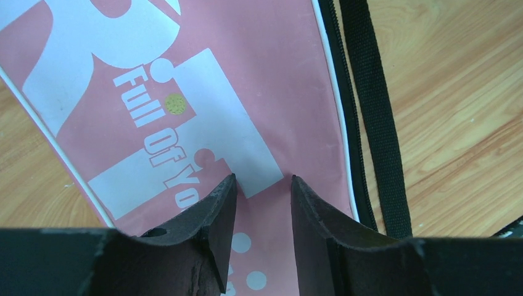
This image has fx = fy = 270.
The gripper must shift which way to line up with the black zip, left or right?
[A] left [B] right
B

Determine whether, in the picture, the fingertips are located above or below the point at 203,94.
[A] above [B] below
B

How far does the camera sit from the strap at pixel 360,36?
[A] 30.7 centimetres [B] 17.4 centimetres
B

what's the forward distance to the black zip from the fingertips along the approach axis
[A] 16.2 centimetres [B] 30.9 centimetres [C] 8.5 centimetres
C

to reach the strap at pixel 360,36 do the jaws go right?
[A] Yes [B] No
A

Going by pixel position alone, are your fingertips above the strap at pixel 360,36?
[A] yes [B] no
B

